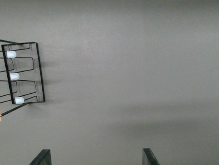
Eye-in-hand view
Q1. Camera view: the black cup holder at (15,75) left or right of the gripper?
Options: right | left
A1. left

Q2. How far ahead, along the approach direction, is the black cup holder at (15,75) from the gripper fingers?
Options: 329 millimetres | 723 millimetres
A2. 329 millimetres

